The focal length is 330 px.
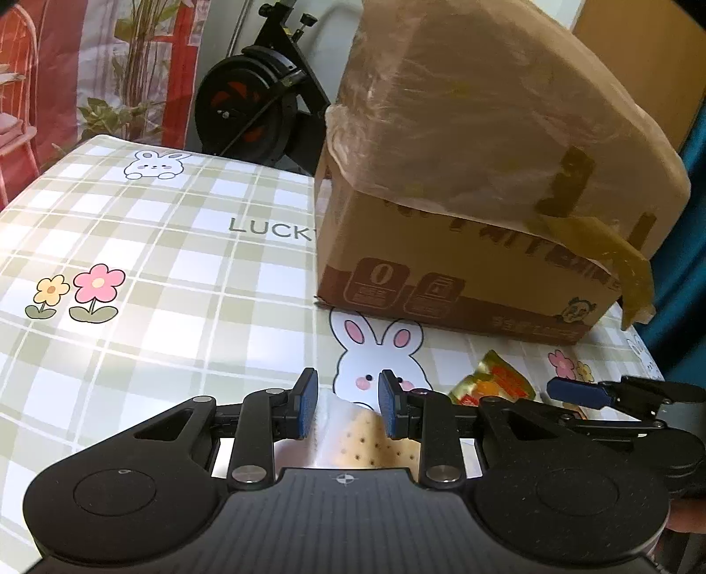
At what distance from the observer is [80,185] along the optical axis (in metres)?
0.249

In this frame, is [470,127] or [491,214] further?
[491,214]

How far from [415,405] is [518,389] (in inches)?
7.16

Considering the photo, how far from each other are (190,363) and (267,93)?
1.051m

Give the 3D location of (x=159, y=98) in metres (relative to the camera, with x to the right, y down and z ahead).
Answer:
(-0.523, -0.558, 0.677)

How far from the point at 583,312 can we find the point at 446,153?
22.6cm

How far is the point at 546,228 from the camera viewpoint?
7.31 inches

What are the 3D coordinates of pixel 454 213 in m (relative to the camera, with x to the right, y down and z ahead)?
(0.060, -0.050, 0.180)

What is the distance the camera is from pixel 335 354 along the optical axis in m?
0.217

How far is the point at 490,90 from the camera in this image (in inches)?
5.06

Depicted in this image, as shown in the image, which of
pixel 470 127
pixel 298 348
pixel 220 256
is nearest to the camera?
pixel 470 127

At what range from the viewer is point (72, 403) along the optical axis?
13.1 centimetres

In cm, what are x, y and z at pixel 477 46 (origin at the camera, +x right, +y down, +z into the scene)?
(6.0, -11.9, 11.2)

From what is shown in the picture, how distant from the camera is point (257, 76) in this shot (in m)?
0.896

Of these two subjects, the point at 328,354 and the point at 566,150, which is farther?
the point at 328,354

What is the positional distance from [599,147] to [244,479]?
0.769 feet

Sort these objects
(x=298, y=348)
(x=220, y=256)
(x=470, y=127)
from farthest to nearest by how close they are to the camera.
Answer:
1. (x=220, y=256)
2. (x=298, y=348)
3. (x=470, y=127)

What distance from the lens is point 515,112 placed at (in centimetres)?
13.5

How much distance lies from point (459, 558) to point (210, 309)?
20.7cm

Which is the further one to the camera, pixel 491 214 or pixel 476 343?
pixel 476 343

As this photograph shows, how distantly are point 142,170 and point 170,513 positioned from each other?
36.5cm

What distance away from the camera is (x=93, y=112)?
1.694 ft

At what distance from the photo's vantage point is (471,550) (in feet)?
0.128
